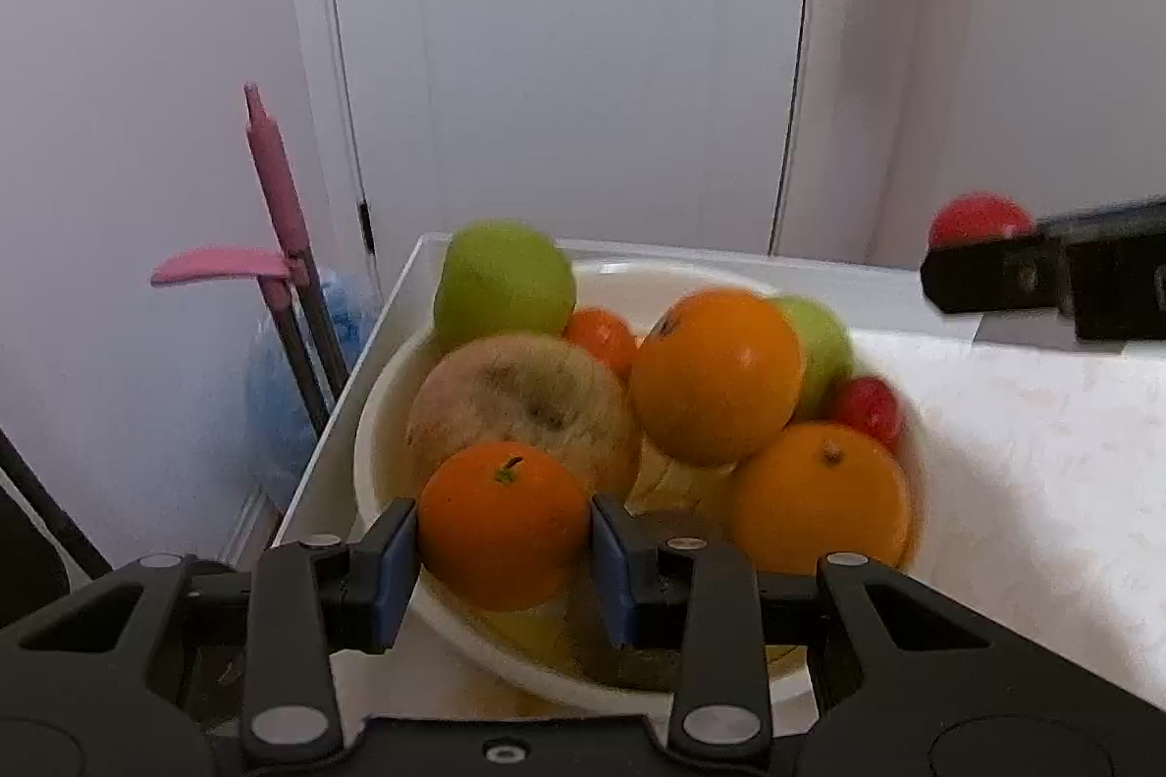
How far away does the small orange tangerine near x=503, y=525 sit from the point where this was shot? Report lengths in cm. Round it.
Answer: 13
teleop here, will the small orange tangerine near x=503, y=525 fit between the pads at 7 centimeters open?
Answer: Yes
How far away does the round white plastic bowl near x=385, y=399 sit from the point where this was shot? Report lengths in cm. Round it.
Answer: 25
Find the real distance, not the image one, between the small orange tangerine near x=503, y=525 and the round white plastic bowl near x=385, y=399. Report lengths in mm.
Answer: 130
